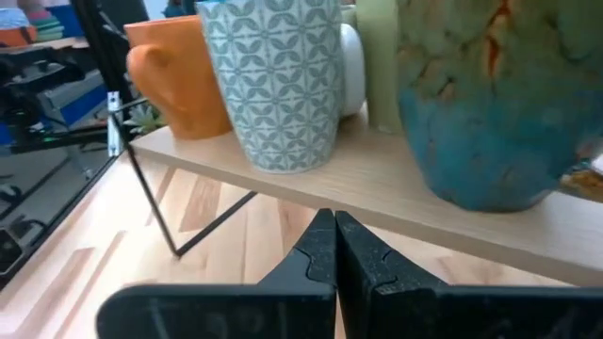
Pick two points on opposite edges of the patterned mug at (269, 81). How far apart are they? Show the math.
Physical span ≈ 7.1 cm
Opposite edges: (222, 95), (343, 60)
Span in pixels = √((343 − 222)² + (95 − 60)²) = 126 px
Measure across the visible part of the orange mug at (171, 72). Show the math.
Physical span ≈ 8.6 cm
Opposite edges: (156, 20), (192, 139)
Span in pixels = √((192 − 156)² + (139 − 20)²) = 124 px
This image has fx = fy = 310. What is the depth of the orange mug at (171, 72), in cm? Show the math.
Depth = focal length × physical span / span in pixels = 310 × 8.6 / 124 = 21.5 cm
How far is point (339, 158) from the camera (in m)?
0.20
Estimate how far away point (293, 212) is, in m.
0.41
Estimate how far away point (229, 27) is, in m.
0.14
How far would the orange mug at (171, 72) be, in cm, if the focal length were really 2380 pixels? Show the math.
Depth = focal length × physical span / span in pixels = 2380 × 8.6 / 124 = 165.1 cm
